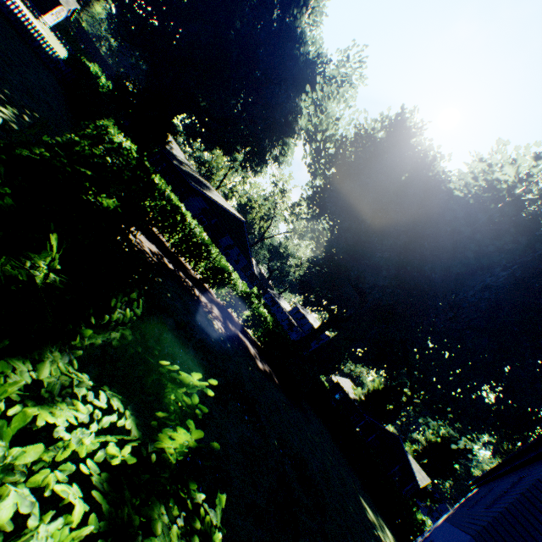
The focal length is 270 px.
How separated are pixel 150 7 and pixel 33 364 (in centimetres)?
3489

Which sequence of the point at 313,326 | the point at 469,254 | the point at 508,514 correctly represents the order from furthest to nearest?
the point at 313,326 → the point at 469,254 → the point at 508,514

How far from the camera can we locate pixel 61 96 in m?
18.0

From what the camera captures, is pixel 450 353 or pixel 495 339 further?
pixel 450 353

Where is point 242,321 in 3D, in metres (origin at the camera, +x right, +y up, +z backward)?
(-2.23, -3.97, -21.34)

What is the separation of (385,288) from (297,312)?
56.8 metres

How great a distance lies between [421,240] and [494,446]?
17212 mm

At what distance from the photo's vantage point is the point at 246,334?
20953 millimetres

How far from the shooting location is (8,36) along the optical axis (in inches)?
619

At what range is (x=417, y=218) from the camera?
1617cm

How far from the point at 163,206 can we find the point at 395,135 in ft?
44.9

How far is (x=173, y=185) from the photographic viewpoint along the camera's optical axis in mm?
28156

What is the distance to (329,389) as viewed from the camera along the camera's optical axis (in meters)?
57.2

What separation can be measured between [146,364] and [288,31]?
32535 mm

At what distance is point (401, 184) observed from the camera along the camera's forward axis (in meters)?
15.5

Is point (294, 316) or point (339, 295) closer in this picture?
point (339, 295)

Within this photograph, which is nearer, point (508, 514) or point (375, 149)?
point (508, 514)

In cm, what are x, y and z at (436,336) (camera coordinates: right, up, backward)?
(1035, -410, -1694)

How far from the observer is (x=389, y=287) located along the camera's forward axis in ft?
58.8

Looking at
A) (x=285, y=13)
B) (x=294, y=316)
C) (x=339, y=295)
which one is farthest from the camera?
(x=294, y=316)

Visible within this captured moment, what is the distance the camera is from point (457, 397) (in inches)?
688

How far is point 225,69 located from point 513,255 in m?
33.0

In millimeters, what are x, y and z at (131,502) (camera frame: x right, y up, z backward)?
(-568, -944, -1104)
